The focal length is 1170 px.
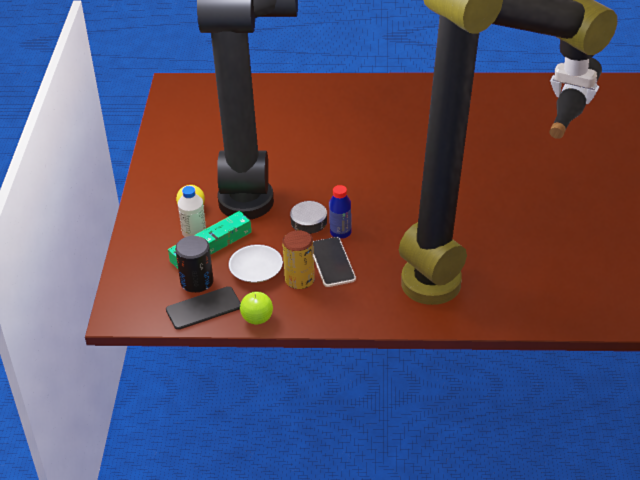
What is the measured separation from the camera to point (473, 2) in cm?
207.9

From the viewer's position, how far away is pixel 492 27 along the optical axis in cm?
505.8

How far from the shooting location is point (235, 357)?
3663 mm

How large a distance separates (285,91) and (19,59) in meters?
2.202

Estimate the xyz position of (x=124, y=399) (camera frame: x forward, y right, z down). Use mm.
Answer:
(3548, -591, 482)

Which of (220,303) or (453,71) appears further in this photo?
(220,303)

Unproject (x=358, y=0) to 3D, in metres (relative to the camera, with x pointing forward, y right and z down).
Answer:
(5.260, 0.173, -1.074)

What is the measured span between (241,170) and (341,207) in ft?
0.818

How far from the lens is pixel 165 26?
5143 millimetres

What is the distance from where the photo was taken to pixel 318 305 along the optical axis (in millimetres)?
2546

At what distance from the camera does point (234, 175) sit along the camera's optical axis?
2701 mm

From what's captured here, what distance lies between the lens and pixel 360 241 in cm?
269.7

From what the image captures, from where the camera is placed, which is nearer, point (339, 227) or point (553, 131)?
point (553, 131)

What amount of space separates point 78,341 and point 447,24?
1.462 m

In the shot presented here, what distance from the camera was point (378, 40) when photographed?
5.007 meters

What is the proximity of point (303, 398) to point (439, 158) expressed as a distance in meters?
1.397
